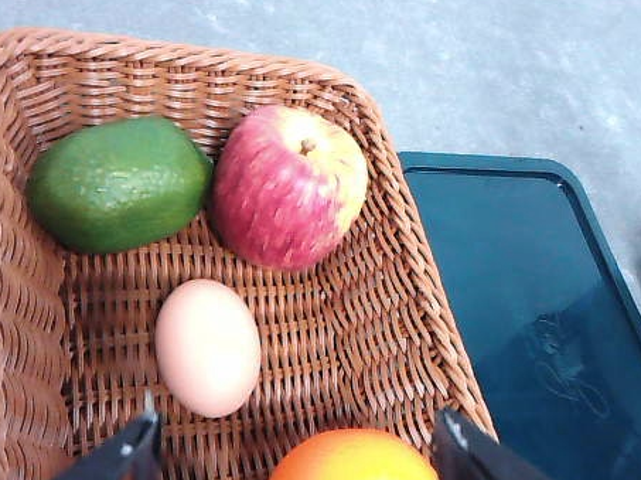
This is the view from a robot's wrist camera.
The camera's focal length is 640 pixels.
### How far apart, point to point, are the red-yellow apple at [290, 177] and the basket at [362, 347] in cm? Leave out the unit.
9.3

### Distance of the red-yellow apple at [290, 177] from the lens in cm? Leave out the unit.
27.5

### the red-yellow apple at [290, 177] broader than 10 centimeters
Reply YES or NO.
NO

